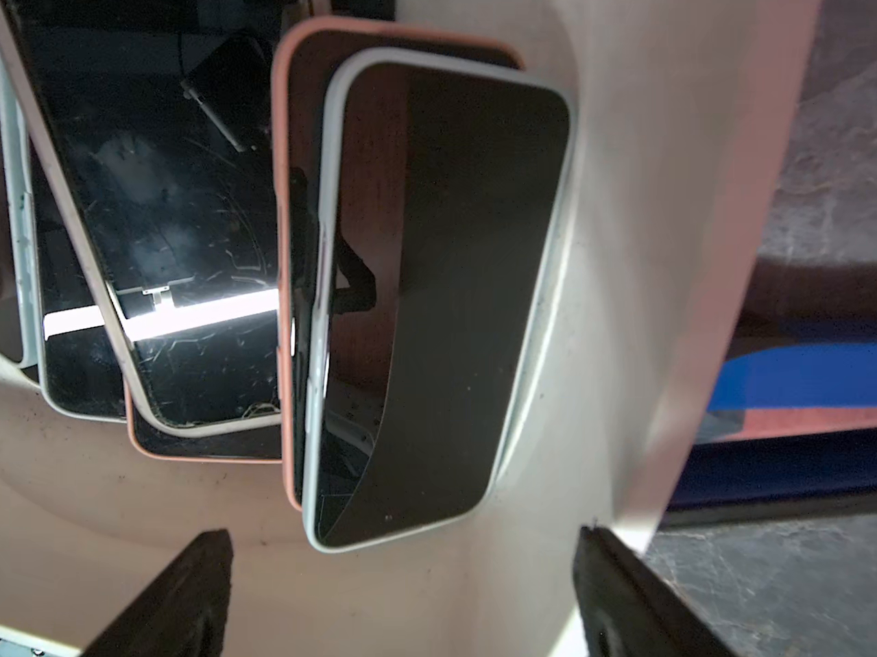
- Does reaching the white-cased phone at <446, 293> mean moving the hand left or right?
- With the gripper as reference, the white-cased phone at <446, 293> sits to the right.
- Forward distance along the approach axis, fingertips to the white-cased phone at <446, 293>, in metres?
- Looking down the gripper's axis, the fingertips are behind the white-cased phone at <446, 293> by 0.072 m.
